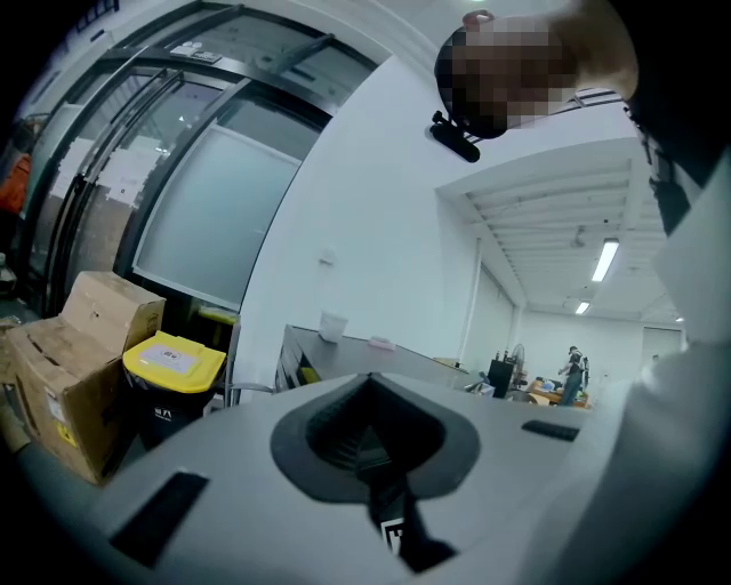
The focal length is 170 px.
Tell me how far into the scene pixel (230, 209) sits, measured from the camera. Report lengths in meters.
0.92 m, roughly.
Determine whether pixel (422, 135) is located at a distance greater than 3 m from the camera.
nope
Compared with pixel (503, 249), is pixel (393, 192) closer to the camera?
yep
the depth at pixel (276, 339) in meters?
About 0.86 m.
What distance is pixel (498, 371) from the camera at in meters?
Depth: 2.15 m.
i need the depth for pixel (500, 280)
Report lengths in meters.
It's roughly 2.86 m from the lens.
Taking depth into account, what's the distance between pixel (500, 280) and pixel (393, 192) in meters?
Just about 2.98 m.
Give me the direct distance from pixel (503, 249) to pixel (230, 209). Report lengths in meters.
Best guess: 3.49 m.
